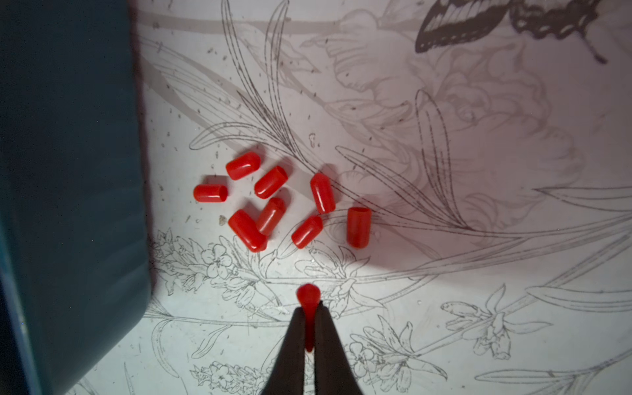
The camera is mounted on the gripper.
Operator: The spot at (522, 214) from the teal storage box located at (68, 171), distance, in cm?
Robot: 19.3
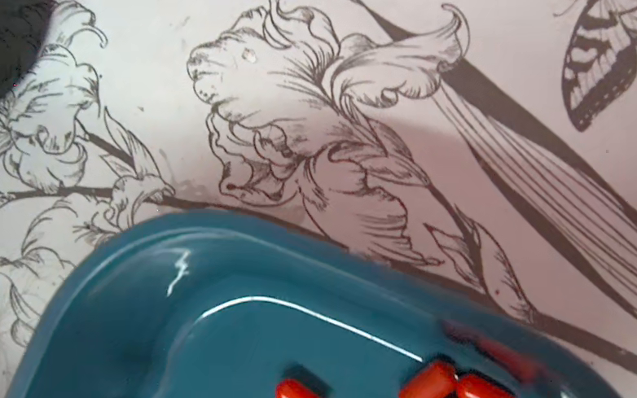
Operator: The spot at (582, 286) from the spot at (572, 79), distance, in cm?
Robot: 6.9
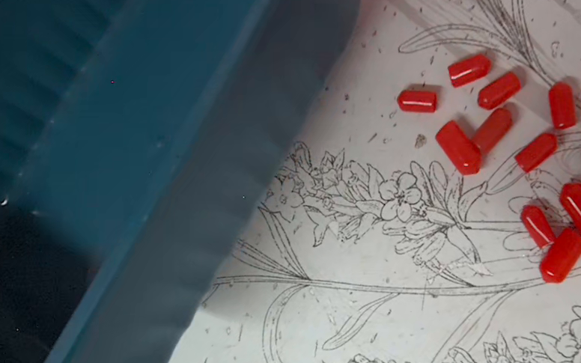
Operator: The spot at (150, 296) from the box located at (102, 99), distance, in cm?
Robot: 13.5
